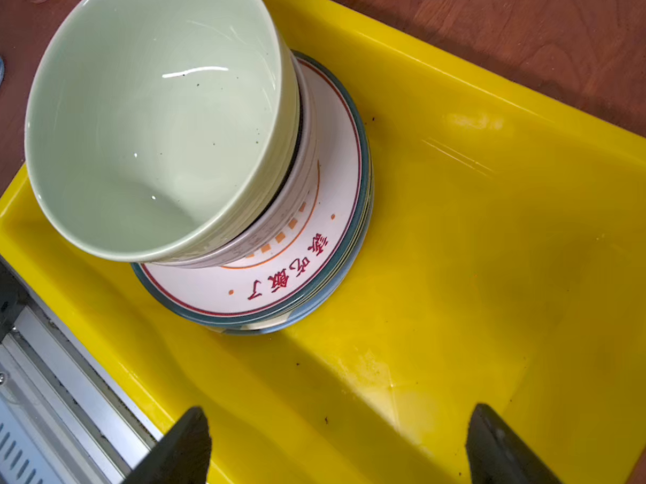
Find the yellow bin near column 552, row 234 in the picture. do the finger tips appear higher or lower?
lower
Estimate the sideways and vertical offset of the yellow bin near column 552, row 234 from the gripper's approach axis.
right 15.1 cm, down 3.1 cm
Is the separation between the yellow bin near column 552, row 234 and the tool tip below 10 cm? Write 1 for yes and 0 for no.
0
